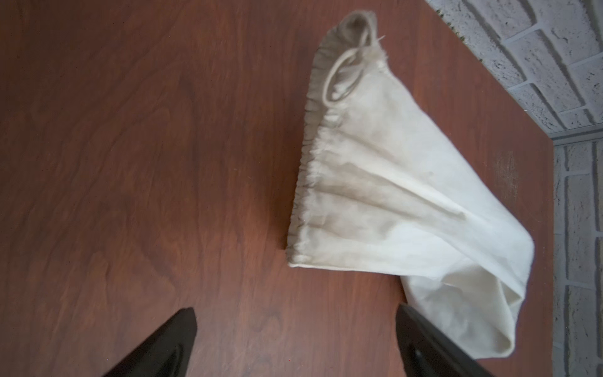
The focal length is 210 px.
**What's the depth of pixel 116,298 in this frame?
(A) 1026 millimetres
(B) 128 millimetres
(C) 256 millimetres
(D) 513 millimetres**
(B) 128 millimetres

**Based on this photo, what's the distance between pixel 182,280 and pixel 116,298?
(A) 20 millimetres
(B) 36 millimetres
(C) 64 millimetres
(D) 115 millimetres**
(B) 36 millimetres

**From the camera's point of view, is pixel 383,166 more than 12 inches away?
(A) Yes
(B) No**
(B) No

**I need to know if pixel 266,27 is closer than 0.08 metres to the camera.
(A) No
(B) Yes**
(A) No

